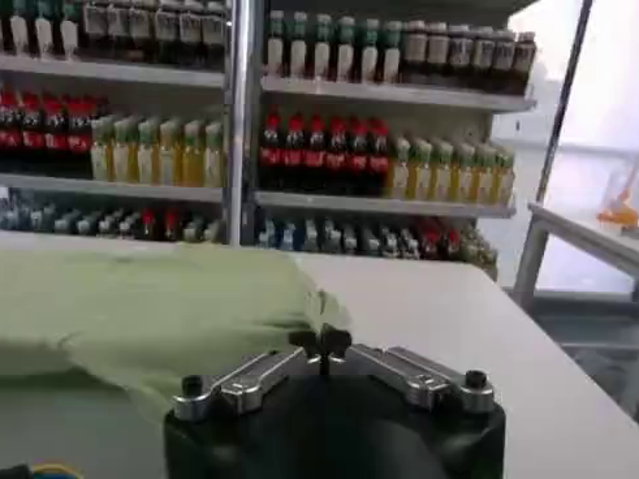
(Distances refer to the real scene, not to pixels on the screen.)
Q: distance between the spot at pixel column 367, row 287 and the spot at pixel column 60, row 211? Round it. Tell me briefly.
Around 136 cm, point to point.
The spot at pixel column 391, row 313 and the spot at pixel column 146, row 427: distance? Round it. Answer in a sentence.
It comes to 33 cm.
How far does the camera sit from the spot at pixel column 184, row 207? Round it. Tell me briefly.
Somewhere near 156 cm.
Based on this photo, what's the distance between the spot at pixel column 139, row 283 and the spot at pixel column 184, row 207? Round it. Answer in a sentence.
My estimate is 106 cm.
What depth would a depth sensor at the camera report for the spot at pixel column 60, row 211? Round it. Answer in a sentence.
It's roughly 153 cm from the lens.
So how far away from us is the spot at pixel column 52, row 244 in this picture? Round it. Answer in a sentence.
Its depth is about 67 cm.
Say the depth of the spot at pixel column 391, row 313. Round it. Tell me briefly.
Around 56 cm.
Checking: how far is the spot at pixel column 367, row 287 from my camera right now? Round it. Answer in a sentence.
I'd say 63 cm.
